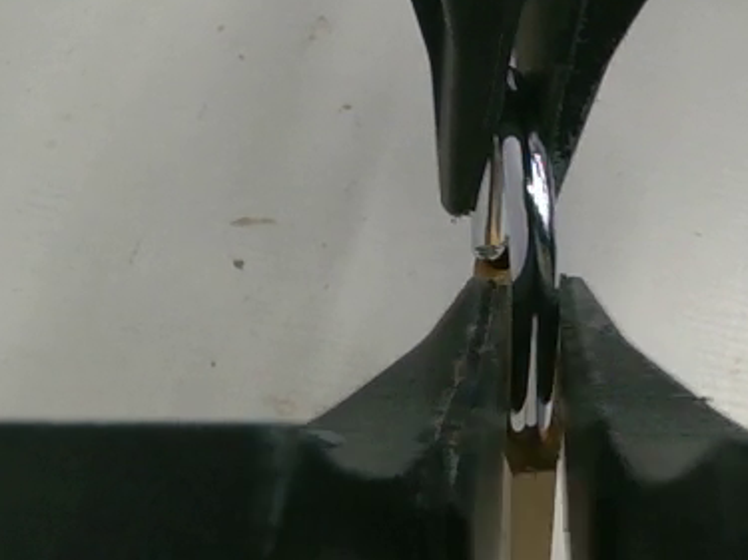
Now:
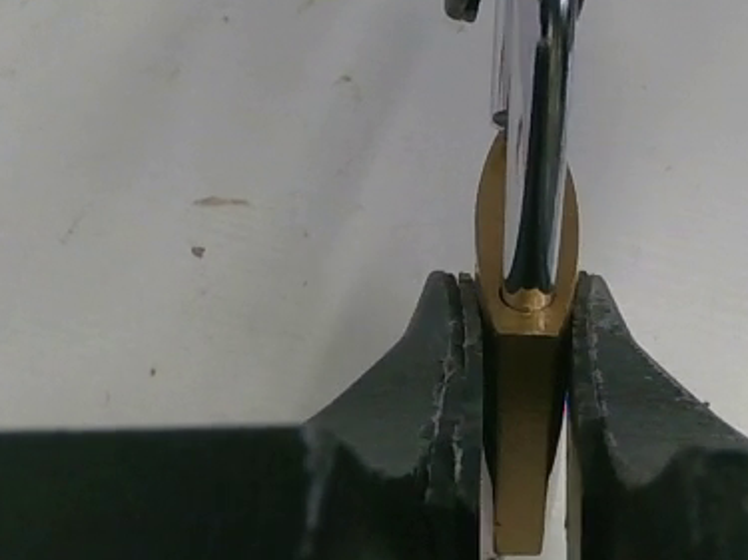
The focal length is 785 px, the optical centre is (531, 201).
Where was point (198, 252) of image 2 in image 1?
[239, 264]
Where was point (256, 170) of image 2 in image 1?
[279, 192]
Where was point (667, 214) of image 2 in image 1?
[617, 213]
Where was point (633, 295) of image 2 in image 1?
[589, 284]
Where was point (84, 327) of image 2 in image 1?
[156, 331]
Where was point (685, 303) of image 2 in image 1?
[631, 288]
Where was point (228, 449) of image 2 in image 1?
on the gripper
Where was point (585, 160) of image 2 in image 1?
hidden
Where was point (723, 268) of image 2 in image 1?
[662, 257]
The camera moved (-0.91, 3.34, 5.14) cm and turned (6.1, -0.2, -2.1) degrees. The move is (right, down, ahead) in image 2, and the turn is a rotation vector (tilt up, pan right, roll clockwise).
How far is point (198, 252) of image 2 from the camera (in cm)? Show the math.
In image 1: (239, 264)
Lens distortion: small
Corrected for the turn = (239, 264) rotated by (-6.1, 0.2, 2.1) degrees = (234, 338)
Parallax in y = 338 - 252 = 86 px
Pixels from centre = 338 - 201 = 137 px
Depth = (focal length · move down - pixels from centre · move ahead) / parallax = (785 · 3.34 - 137 · 5.14) / 86 = (2621.9 - 704.18) / 86 = 1917.72 / 86 = 22.3 cm
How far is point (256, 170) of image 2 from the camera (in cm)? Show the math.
In image 1: (279, 192)
Lens distortion: small
Corrected for the turn = (279, 192) rotated by (-6.1, 0.2, 2.1) degrees = (280, 267)
Parallax in y = 267 - 170 = 97 px
Pixels from centre = 267 - 201 = 66 px
Depth = (focal length · move down - pixels from centre · move ahead) / parallax = (785 · 3.34 - 66 · 5.14) / 97 = (2621.9 - 339.24) / 97 = 2282.66 / 97 = 23.5 cm
